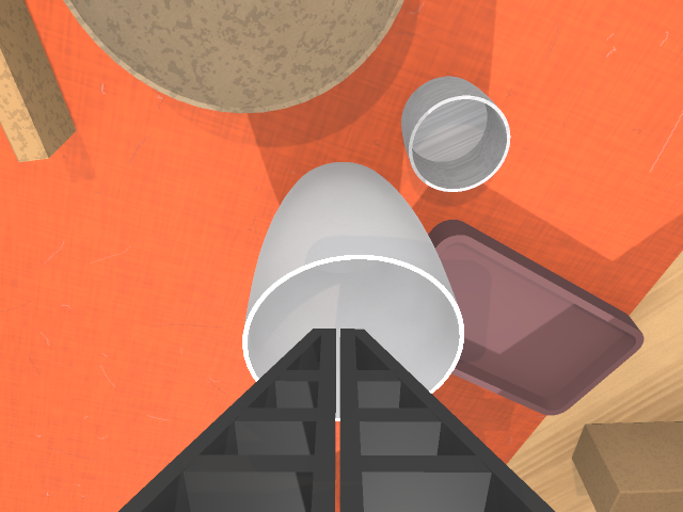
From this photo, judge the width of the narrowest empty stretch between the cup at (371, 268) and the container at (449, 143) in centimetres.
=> around 0.8 cm
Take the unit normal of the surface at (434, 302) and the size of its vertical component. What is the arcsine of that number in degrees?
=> around 3°
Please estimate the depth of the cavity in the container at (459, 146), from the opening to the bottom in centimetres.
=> around 2.0 cm
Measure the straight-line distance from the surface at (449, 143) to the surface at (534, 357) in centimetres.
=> around 11.2 cm
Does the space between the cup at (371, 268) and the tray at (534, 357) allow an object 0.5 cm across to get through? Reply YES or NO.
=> YES
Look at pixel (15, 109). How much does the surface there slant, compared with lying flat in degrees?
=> around 1°
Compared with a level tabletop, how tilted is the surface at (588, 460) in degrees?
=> around 90°
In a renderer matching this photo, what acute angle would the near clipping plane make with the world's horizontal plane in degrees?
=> around 33°
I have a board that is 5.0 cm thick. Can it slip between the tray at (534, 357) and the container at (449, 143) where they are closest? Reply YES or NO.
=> NO
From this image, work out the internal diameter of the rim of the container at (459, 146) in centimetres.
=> around 2.9 cm
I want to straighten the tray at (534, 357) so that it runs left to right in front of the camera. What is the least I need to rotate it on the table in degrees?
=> around 32°
